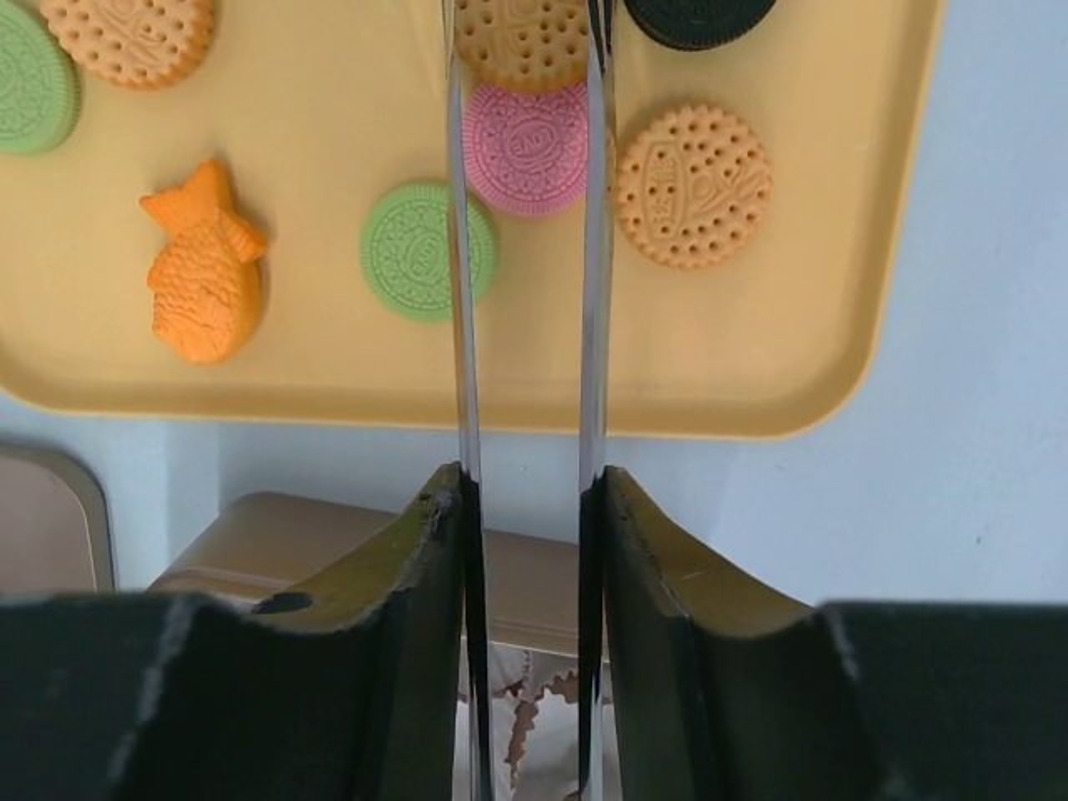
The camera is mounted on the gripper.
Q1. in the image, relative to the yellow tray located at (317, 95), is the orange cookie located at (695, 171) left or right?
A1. Right

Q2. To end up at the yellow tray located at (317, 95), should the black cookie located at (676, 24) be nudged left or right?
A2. Left

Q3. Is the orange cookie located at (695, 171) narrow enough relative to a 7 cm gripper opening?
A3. Yep

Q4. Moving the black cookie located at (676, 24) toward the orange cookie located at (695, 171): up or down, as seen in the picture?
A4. Down

